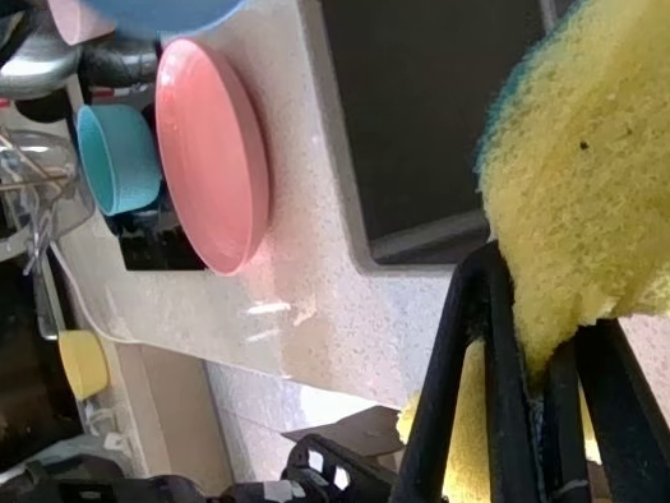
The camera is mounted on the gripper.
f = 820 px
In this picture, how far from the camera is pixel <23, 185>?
About 129.9 centimetres.
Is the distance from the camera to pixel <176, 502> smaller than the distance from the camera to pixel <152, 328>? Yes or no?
Yes
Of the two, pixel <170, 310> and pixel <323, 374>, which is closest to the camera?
Pixel <323, 374> is the nearer one.
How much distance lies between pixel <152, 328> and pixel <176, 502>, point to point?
Estimated: 49.7 centimetres.
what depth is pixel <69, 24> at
Close to 91.5 centimetres.
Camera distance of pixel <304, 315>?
About 69.4 centimetres from the camera.
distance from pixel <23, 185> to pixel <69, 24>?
They're about 44.8 centimetres apart.
